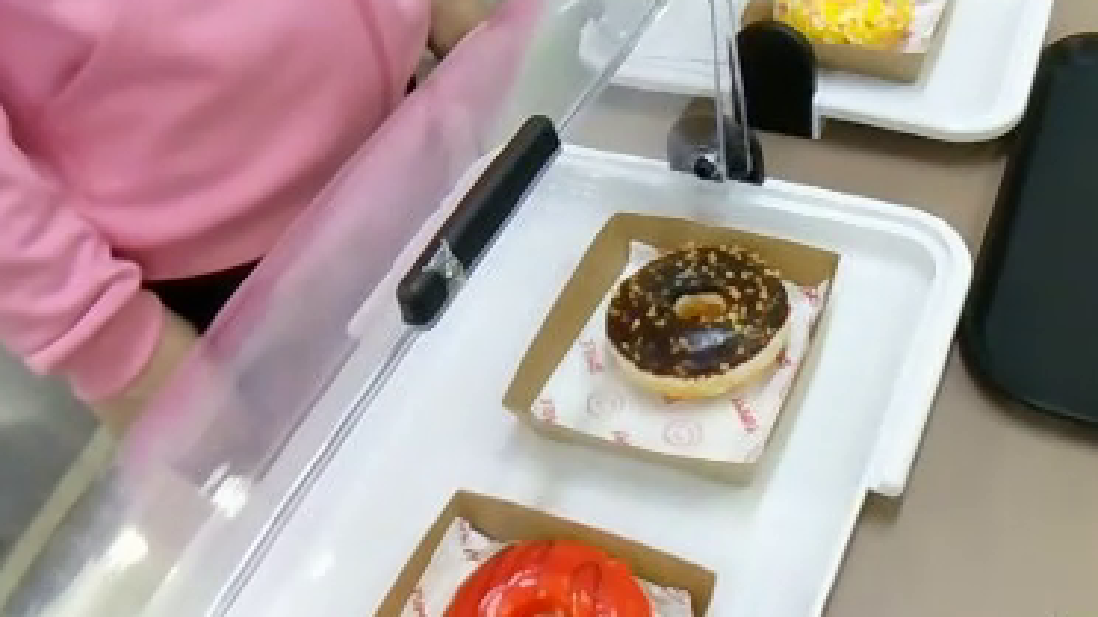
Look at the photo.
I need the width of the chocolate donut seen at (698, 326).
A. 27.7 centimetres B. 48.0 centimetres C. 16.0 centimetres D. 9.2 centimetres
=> D. 9.2 centimetres
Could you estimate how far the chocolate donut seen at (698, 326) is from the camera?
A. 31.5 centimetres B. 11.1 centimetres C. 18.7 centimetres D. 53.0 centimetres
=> D. 53.0 centimetres
